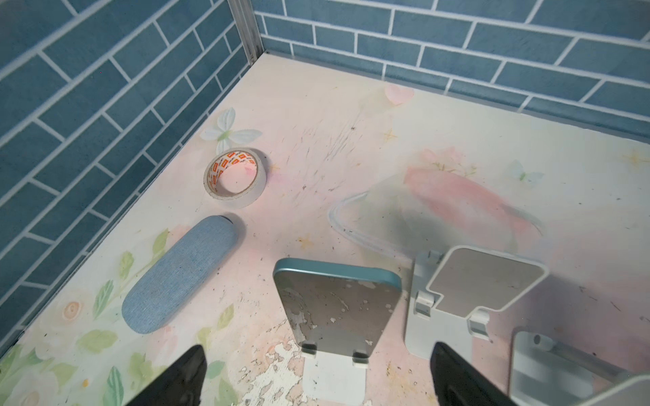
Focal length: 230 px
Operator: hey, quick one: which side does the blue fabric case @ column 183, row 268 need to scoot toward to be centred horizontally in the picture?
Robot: right
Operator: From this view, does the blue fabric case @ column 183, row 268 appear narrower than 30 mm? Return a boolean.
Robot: false
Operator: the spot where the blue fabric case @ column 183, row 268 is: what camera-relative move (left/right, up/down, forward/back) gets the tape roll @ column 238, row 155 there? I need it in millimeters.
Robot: left 38 mm / down 158 mm / back 89 mm
